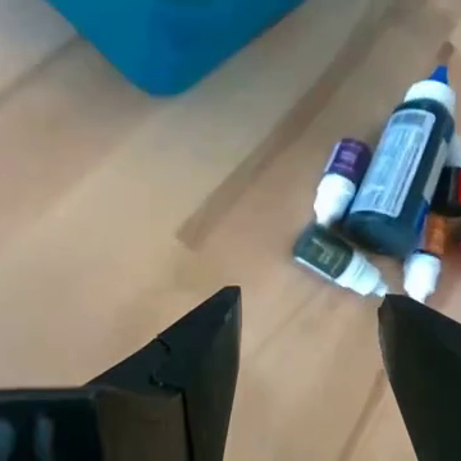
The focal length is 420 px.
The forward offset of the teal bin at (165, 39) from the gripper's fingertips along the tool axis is 7.3 cm.
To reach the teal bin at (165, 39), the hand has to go left.
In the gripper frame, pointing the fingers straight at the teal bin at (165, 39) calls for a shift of 5.2 cm to the left and 7.1 cm up.
